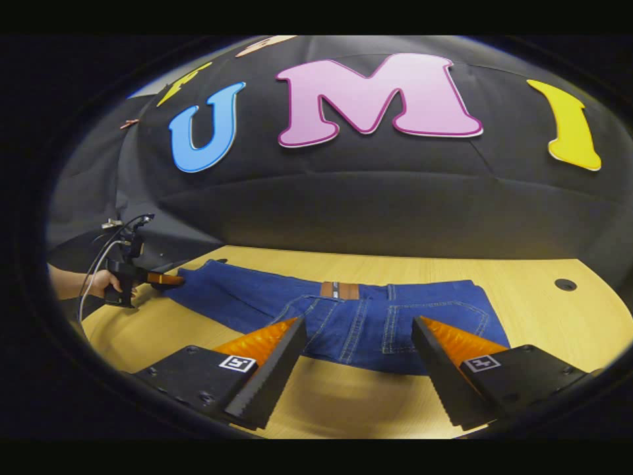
The depth of the spot at (368, 373) is 14.7cm.
The spot at (221, 349) lies at roughly 8.4cm from the camera.
The camera depth at the spot at (280, 167) is 38.1cm.
